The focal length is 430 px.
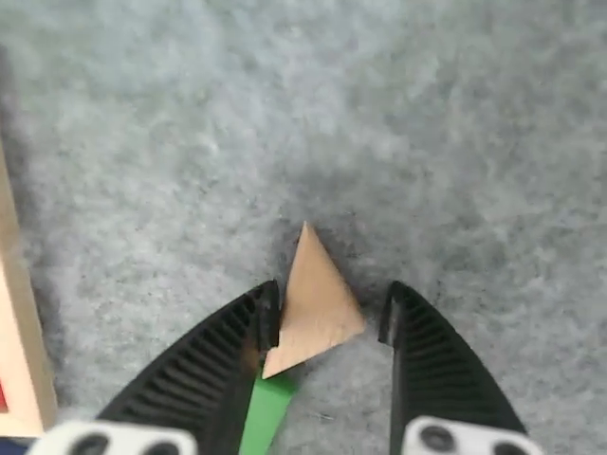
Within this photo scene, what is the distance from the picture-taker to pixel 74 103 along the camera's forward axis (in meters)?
0.107

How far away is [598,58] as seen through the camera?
0.099 metres

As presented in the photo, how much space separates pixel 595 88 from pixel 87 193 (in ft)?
0.426

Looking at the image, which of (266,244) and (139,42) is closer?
(139,42)

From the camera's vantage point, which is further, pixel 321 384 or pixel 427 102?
pixel 321 384

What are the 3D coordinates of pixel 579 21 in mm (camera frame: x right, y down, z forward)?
(63, -46, 97)

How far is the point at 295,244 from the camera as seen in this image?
121 mm

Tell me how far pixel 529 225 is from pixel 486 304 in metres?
0.027

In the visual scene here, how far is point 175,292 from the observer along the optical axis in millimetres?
128

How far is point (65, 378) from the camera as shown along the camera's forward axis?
5.61 inches

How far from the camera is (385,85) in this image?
103 millimetres

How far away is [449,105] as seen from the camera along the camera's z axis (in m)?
0.105

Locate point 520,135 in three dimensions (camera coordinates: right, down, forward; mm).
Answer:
(55, -22, 107)

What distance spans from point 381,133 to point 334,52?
0.88 inches

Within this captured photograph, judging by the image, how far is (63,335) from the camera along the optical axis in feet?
0.444

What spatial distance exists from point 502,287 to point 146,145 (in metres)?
0.106
